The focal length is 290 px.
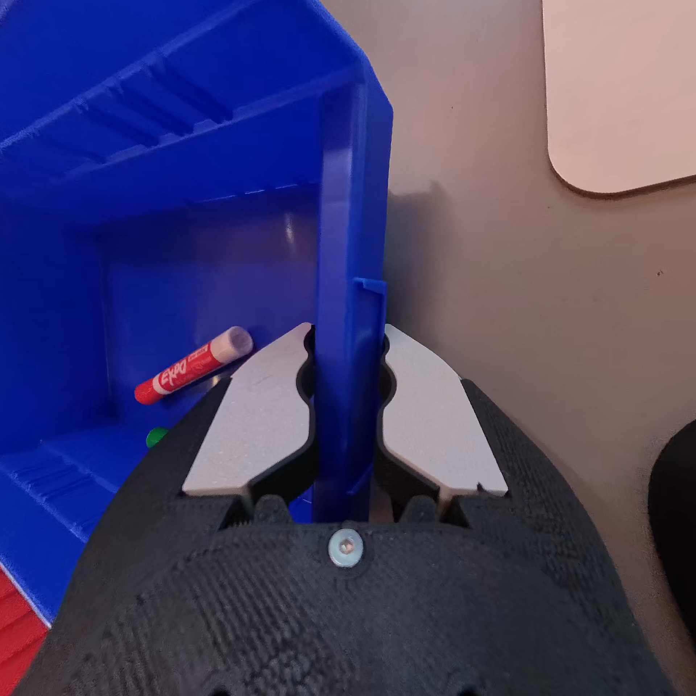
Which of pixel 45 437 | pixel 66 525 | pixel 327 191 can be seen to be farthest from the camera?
pixel 45 437

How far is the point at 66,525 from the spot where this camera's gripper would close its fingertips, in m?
0.188

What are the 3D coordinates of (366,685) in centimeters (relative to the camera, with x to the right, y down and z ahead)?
(0.2, 4.3, 3.7)

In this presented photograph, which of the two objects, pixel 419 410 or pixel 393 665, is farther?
pixel 419 410

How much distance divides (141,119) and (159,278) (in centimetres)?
12.3

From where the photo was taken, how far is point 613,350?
10.7 centimetres

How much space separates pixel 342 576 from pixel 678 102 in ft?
0.531

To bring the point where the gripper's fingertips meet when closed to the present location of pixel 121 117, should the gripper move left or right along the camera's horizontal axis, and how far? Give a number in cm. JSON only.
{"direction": "left", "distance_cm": 8.9}

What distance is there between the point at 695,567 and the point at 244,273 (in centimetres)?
22.5

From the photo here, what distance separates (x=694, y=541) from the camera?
9.3 centimetres

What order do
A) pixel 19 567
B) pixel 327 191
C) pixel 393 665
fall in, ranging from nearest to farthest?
pixel 393 665, pixel 327 191, pixel 19 567

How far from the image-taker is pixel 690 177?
0.306 ft

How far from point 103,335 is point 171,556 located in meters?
0.287

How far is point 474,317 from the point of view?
0.421 feet

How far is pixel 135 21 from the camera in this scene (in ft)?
0.260

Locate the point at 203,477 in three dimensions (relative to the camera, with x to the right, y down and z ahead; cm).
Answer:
(-3.2, 2.9, 6.5)

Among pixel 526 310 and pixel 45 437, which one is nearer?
pixel 526 310

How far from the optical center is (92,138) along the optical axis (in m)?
0.132

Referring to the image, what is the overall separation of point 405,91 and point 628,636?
181 millimetres

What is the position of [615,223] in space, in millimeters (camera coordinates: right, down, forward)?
(94, -44, 103)

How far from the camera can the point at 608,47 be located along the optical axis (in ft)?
0.322

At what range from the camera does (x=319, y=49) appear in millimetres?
80

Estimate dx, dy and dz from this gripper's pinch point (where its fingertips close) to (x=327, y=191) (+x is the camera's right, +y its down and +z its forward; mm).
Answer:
(-6, -41, -51)

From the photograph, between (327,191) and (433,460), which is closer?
(433,460)

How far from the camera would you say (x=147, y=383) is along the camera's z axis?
0.212 m

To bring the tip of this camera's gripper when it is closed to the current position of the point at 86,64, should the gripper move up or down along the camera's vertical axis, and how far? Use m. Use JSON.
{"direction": "up", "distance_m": 0.082}

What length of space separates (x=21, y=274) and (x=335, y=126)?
27.1 cm
